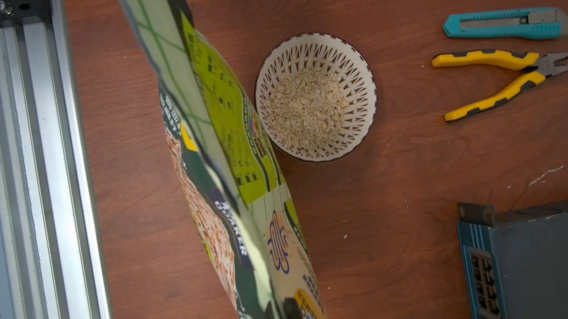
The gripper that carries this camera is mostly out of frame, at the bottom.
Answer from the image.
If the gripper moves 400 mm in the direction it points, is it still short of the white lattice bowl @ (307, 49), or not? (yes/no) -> No.
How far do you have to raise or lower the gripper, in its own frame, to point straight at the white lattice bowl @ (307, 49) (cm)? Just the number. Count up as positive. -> 8.2
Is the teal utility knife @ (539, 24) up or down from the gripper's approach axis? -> up
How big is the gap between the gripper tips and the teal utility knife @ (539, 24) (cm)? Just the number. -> 43.5
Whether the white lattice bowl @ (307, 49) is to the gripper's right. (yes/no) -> Yes.
